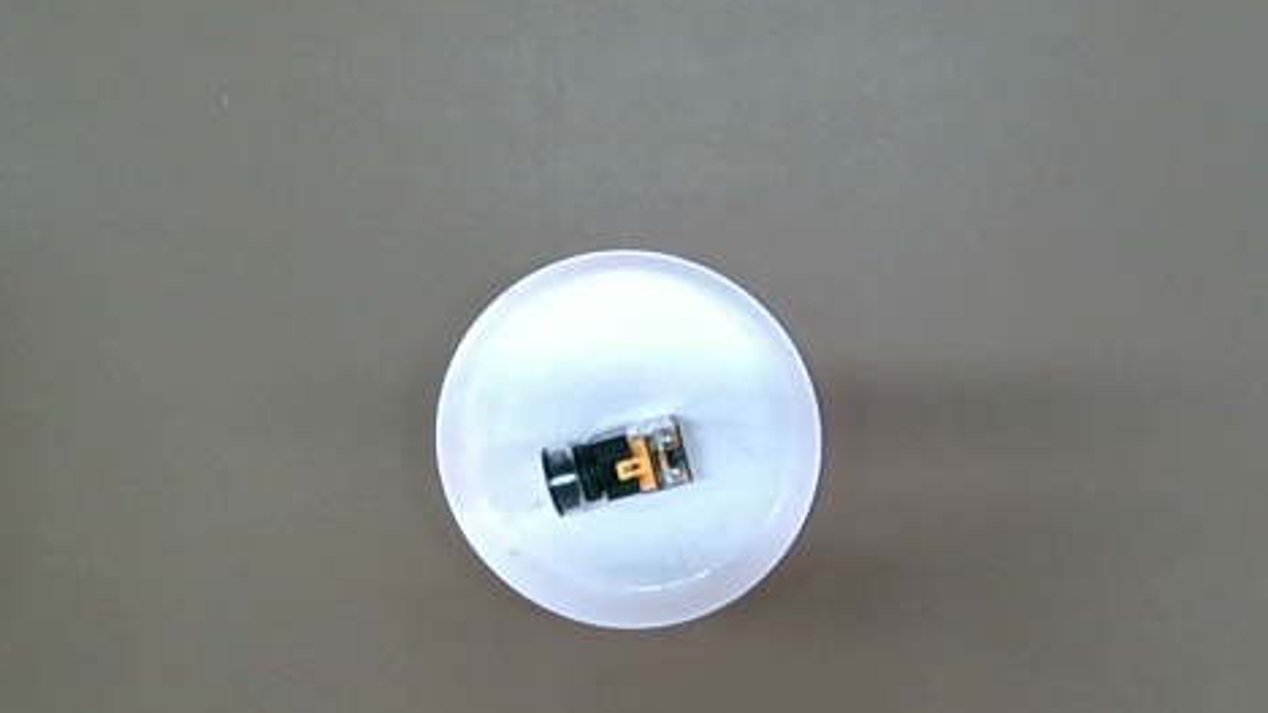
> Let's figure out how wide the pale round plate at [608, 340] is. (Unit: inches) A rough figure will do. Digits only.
7
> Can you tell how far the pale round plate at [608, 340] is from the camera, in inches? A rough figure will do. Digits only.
20
